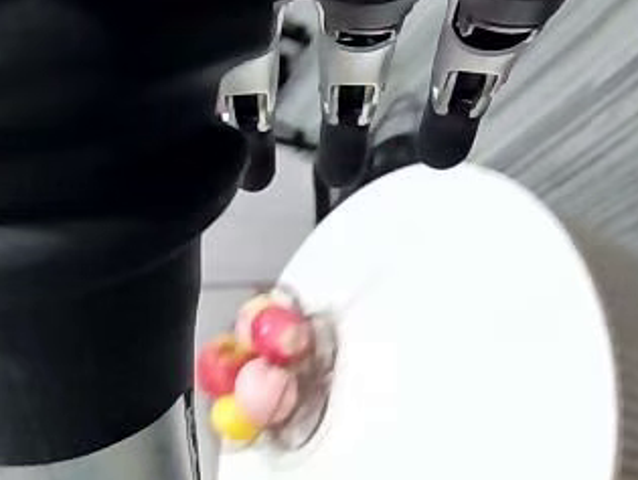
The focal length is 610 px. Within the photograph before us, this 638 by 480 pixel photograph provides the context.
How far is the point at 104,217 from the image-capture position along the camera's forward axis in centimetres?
5.9

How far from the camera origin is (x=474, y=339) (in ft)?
1.67

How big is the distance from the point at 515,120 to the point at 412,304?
1.664 feet

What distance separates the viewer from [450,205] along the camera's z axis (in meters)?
0.58

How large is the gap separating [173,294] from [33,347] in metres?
0.02

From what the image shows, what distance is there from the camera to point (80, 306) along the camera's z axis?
0.07m

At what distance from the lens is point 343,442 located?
1.939 ft

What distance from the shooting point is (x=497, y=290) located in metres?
0.51

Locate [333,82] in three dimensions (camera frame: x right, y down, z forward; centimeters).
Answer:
(0.3, -4.4, 17.8)

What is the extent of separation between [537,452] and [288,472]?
0.30 metres

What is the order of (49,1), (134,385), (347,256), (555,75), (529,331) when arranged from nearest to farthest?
(49,1) → (134,385) → (529,331) → (347,256) → (555,75)

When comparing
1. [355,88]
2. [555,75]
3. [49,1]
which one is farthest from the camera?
[555,75]

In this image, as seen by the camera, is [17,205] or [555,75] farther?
[555,75]

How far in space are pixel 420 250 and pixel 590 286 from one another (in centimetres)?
18.0

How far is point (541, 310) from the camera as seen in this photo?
1.537 feet

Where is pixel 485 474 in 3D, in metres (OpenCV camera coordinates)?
(0.121, 0.173, 0.449)

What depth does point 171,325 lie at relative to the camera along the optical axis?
0.07 m

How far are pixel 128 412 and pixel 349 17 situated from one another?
0.345 feet

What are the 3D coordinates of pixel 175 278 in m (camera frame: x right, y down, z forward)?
(-0.017, 0.005, 0.071)

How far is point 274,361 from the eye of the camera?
69.4 cm

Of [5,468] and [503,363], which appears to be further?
[503,363]

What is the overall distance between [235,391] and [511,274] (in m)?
0.35

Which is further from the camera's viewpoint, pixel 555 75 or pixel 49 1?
pixel 555 75
